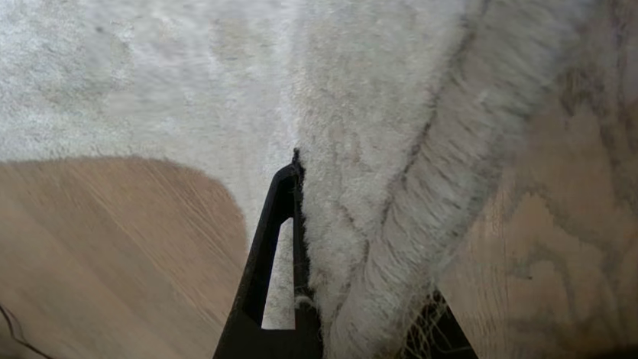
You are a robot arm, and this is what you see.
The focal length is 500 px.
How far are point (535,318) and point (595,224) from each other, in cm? 13.6 centimeters
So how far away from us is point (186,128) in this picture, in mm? 378 millimeters
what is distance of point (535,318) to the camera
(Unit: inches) 17.4 inches
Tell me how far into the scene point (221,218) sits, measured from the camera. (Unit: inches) 17.9 inches
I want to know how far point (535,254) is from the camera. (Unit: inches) 15.1 inches
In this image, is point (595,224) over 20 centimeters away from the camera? yes
